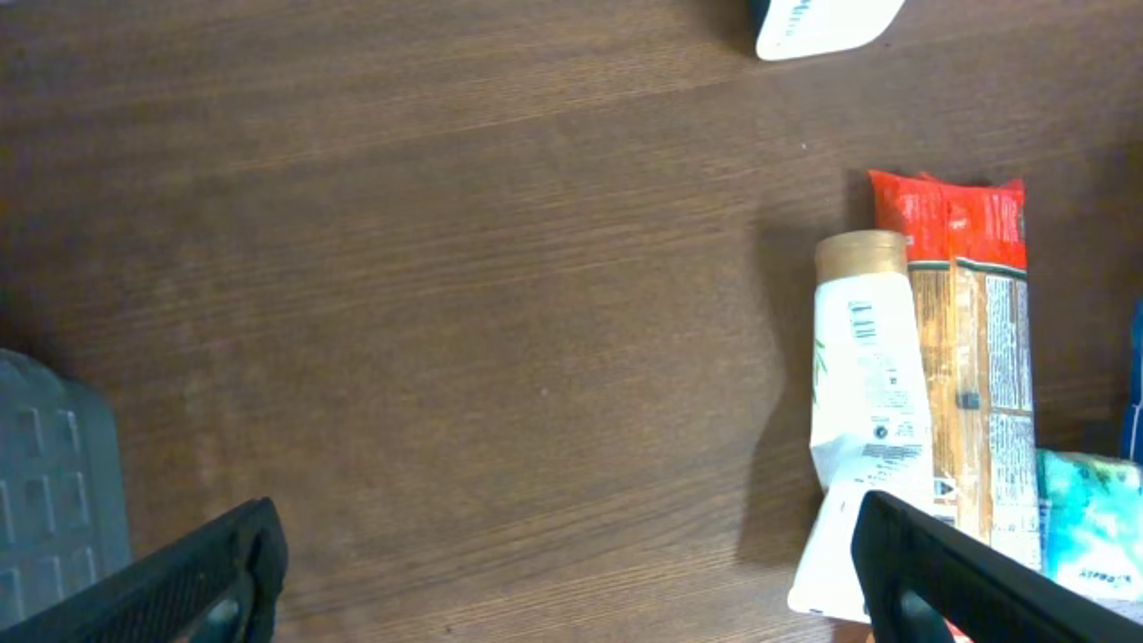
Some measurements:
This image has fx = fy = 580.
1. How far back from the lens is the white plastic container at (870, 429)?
312 millimeters
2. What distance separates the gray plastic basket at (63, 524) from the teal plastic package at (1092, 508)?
527 millimeters
